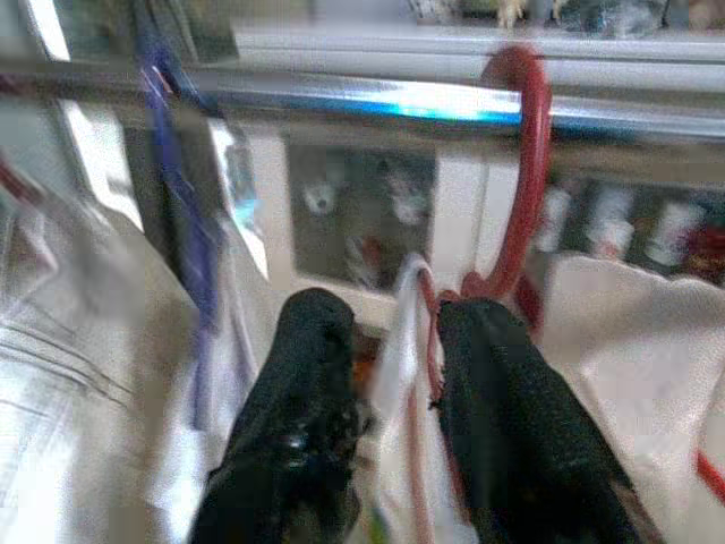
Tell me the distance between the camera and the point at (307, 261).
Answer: The distance between the lens and the point at (307, 261) is 894 mm.
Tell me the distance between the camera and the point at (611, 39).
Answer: The distance between the lens and the point at (611, 39) is 495 mm.
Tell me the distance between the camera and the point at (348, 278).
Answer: The distance between the lens and the point at (348, 278) is 883 mm.
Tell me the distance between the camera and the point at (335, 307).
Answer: The distance between the lens and the point at (335, 307) is 94 mm.
